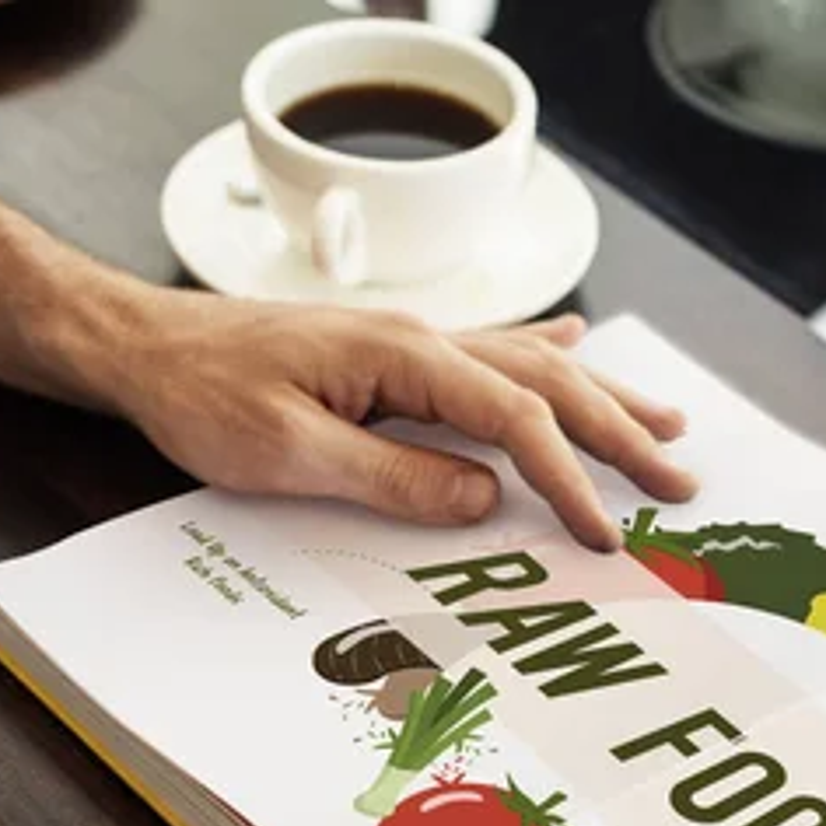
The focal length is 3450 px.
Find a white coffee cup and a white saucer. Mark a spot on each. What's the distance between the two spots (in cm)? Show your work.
White coffee cup: at (372, 190), depth: about 108.9 cm
White saucer: at (442, 302), depth: about 111.7 cm
Offset in the image plane: about 3.8 cm
Depth offset = 111.7 - 108.9 = 2.8 cm
Distance = sqrt(offset in the image plane^2 + depth offset^2) = sqrt(3.8^2 + 2.8^2) = 4.7 cm
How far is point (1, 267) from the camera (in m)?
1.060
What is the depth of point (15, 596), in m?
0.984
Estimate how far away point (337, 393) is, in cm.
104.2
